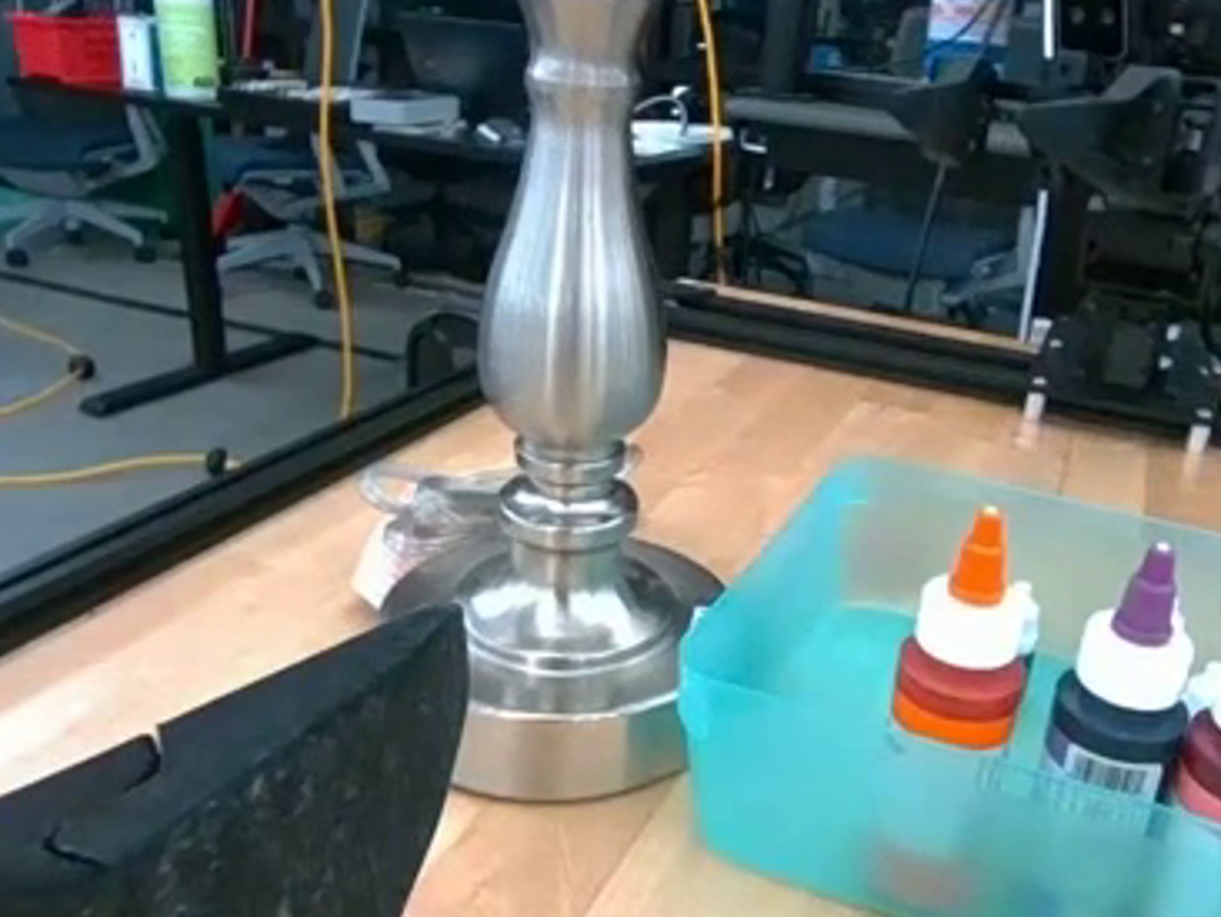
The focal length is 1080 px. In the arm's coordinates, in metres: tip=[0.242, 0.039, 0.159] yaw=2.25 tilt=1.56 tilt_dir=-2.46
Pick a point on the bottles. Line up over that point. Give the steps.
Bottles: pixel (1132, 681)
Where the gripper would land: below the image
Offset right in the image: about 0.094 m
Offset up in the image: about 0.148 m
Image right, in the arm's axes = (cos(yaw), sin(yaw)) = (cos(2.25), sin(2.25)) = (-0.628, 0.778)
Image up, in the arm's axes = (-sin(yaw), cos(yaw)) = (-0.778, -0.628)
Move = offset right * image right + offset up * image up = 0.094 * (-0.628, 0.778) + 0.148 * (-0.778, -0.628) = (-0.174, -0.020) m
Target = tip + move = (0.242, 0.039) + (-0.174, -0.020) = (0.068, 0.019) m
Length of the move = sqrt((-0.174)^2 + (-0.020)^2) = 0.175 m
Lined up before the move (within 0.02 m)? 0.175 >= 0.02, so no
